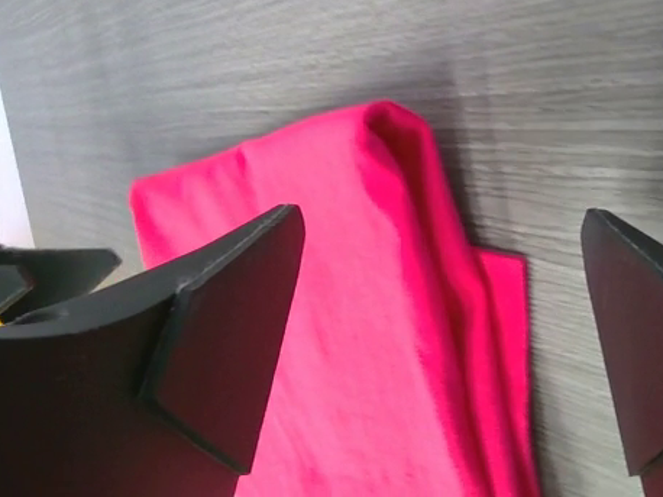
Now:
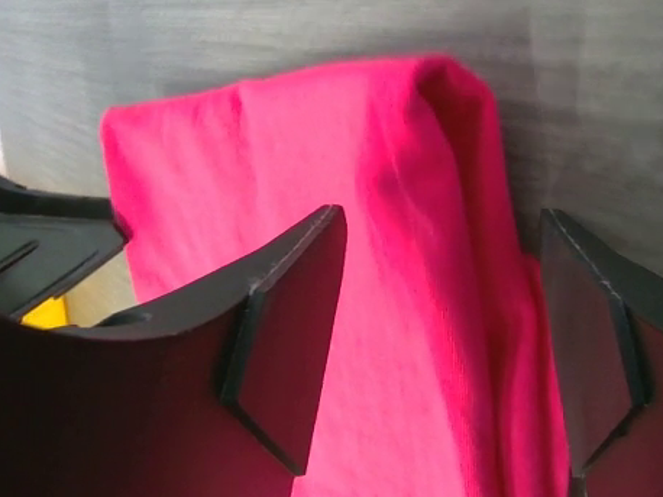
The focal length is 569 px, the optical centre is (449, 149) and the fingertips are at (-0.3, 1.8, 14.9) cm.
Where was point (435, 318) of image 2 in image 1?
[409, 307]
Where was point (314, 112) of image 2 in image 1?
[301, 155]
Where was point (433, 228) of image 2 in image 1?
[397, 233]
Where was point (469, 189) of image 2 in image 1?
[419, 196]
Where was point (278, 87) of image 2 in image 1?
[273, 142]
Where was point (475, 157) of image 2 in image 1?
[421, 173]
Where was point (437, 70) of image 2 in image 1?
[382, 111]
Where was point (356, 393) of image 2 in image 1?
[358, 381]
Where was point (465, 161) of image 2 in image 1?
[413, 178]
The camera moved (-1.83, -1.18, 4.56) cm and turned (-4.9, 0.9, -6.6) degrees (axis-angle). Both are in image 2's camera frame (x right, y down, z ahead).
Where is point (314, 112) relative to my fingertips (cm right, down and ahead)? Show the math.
Same point in image 1: (301, 155)
Lens distortion: small
Without the rotation = (301, 155) rotated by (4.9, -0.9, 6.6) degrees = (294, 89)
Shift in y = 89 - 112 = -23 px
Pixels from centre = 89 - 149 = -60 px
Depth = (focal length * move down - pixels from centre * move ahead) / shift = (569 * (-1.18) - (-60) * 4.56) / (-23) = (-671.42 - (-273.6)) / (-23) = -397.82 / (-23) = 17.3 cm
Right of the camera = (x - centre x) * depth / focal length = (314 - 449) * 17.3 / 569 = -4.1 cm
Down from the camera = (y - centre y) * depth / focal length = (112 - 149) * 17.3 / 569 = -1.1 cm
From the fingertips = (right, down, depth) - fingertips = (-4.1, -1.1, 17.3) - (-0.3, 1.8, 14.9) = (-3.8, -2.9, 2.4) cm
If I closed now, would that point be between the fingertips? no
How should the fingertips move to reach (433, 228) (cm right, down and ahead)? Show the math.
Same point in image 1: (397, 233)
Lens distortion: small
Without the rotation = (397, 233) rotated by (4.9, -0.9, 6.6) degrees = (382, 177)
Shift in x = 382 - 433 = -51 px
Pixels from centre = 382 - 449 = -67 px
Depth = (focal length * move right - pixels from centre * move ahead) / shift = (569 * (-1.83) - (-67) * 4.56) / (-51) = (-1041.27 - (-305.52)) / (-51) = -735.75 / (-51) = 14.4 cm
Right of the camera = (x - centre x) * depth / focal length = (433 - 449) * 14.4 / 569 = -0.4 cm
Down from the camera = (y - centre y) * depth / focal length = (228 - 149) * 14.4 / 569 = 2.0 cm
From the fingertips = (right, down, depth) - fingertips = (-0.4, 2.0, 14.4) - (-0.3, 1.8, 14.9) = (-0.1, 0.2, -0.5) cm
If I closed now, would that point be between the fingertips? yes
